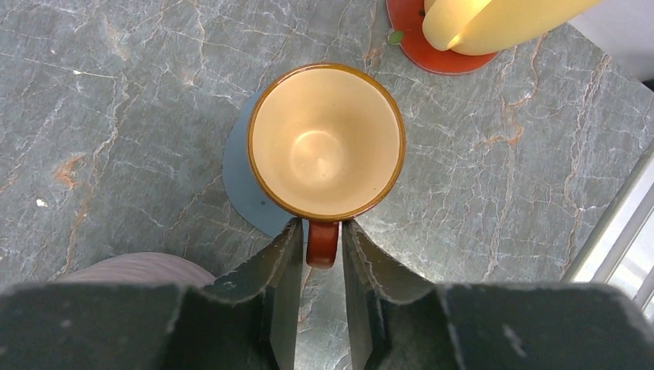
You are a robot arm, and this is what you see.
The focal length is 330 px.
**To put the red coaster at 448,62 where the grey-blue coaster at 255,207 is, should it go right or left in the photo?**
Left.

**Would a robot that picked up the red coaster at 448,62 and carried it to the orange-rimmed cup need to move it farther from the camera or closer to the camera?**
Closer.

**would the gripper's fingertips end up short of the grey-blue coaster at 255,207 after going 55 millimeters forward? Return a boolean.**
False

